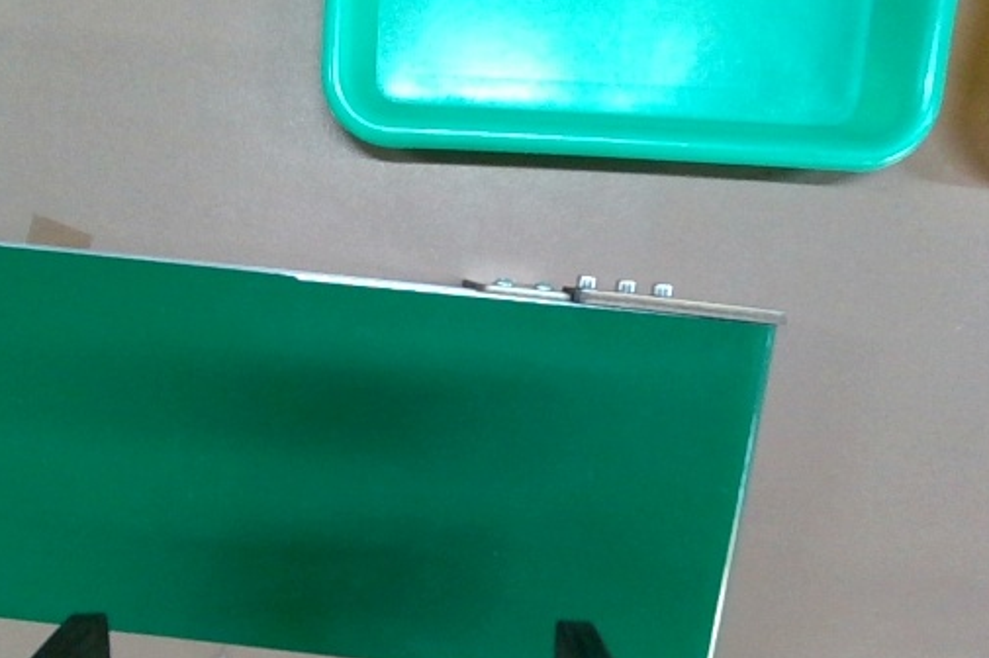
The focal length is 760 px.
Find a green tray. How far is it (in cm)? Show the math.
Position in the image: (639, 28)
Endpoints: (324, 32), (952, 32)
Size in pixels = 952 - 324 = 628 px
Physical size ≈ 25.4 cm
Depth = focal length * physical size / size in pixels = 760 * 25.4 / 628 = 30.7 cm
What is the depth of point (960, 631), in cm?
36.5
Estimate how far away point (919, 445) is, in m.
0.351
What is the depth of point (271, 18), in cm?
33.2
